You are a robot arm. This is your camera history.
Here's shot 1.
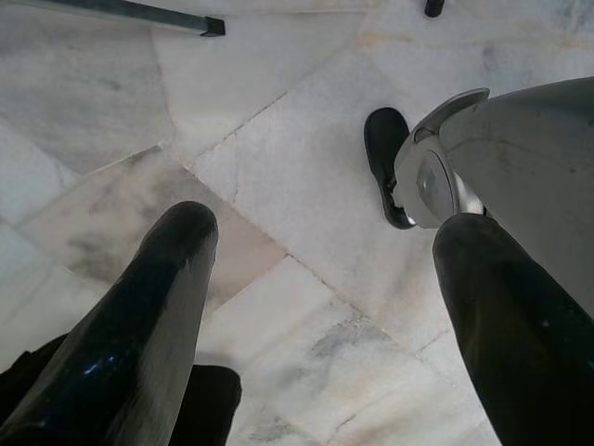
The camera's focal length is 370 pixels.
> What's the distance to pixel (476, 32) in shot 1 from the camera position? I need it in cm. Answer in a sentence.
Seen from the camera, pixel (476, 32) in shot 1 lies at a depth of 50cm.
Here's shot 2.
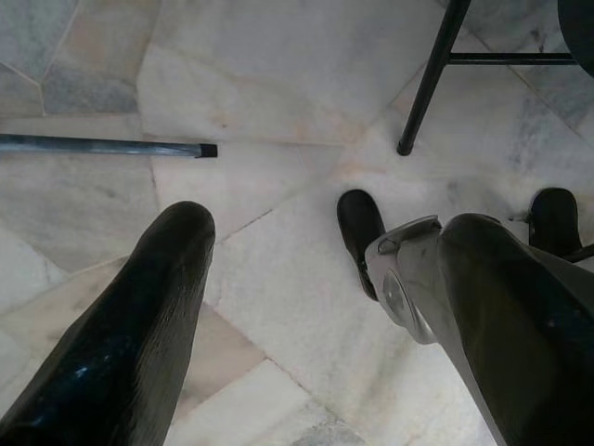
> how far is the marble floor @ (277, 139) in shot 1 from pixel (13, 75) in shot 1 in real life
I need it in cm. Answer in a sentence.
A string stretched from pixel (13, 75) in shot 1 to the marble floor @ (277, 139) in shot 1 would measure 39cm.
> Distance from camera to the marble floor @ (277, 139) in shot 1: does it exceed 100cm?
no
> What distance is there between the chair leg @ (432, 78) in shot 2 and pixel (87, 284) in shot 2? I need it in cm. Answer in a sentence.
Pixel (87, 284) in shot 2 lies at a distance from the chair leg @ (432, 78) in shot 2 of about 56cm.
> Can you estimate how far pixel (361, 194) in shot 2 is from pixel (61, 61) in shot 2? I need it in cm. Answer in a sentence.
From pixel (61, 61) in shot 2 to pixel (361, 194) in shot 2 it is 49cm.
